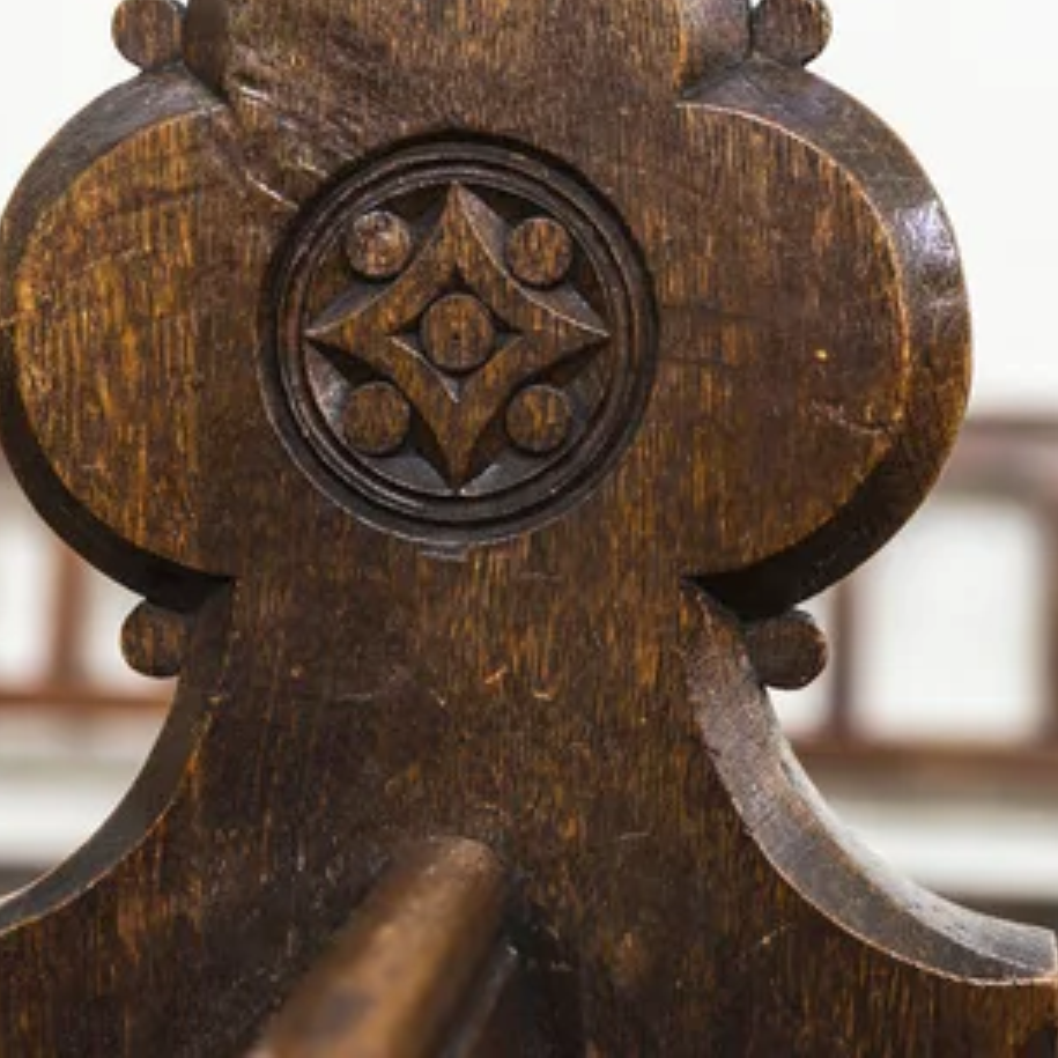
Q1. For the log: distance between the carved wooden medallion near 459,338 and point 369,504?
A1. 0.048 m

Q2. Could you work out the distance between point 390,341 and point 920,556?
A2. 1.584 m

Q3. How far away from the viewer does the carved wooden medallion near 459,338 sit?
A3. 0.794 m

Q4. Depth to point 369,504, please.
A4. 0.803 m

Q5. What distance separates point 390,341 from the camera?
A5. 0.795 m

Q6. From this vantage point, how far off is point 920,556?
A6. 2.342 m

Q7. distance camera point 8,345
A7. 0.807 m

